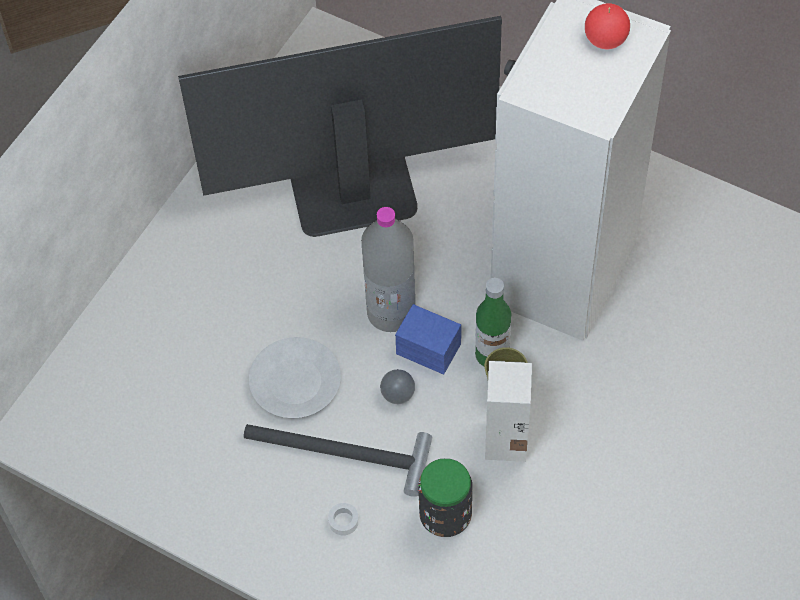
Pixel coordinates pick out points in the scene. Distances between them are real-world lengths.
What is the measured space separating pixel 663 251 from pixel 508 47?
1491 mm

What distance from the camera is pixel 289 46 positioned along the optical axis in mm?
3501

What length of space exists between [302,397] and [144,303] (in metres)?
0.35

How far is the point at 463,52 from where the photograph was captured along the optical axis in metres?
3.03

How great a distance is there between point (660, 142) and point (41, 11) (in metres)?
1.66

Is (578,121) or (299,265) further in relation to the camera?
(299,265)

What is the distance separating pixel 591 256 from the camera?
290.4cm

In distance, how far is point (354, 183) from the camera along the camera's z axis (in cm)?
324.2

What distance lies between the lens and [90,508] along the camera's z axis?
2.99m

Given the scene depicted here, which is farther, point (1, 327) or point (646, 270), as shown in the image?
point (646, 270)

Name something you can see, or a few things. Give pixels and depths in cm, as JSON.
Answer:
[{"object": "jar", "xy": [445, 497], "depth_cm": 284.3}, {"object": "ball", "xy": [397, 386], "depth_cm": 303.5}]

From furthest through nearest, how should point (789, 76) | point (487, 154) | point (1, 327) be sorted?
point (789, 76)
point (487, 154)
point (1, 327)

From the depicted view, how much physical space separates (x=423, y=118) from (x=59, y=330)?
750mm

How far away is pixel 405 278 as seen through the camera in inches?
119.01

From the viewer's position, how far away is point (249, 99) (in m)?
3.01

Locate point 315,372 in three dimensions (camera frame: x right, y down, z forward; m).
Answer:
(-0.149, 0.128, 3.115)

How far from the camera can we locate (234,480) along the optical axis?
301.5cm

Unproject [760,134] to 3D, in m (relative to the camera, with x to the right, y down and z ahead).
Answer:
(0.903, -0.414, 4.433)
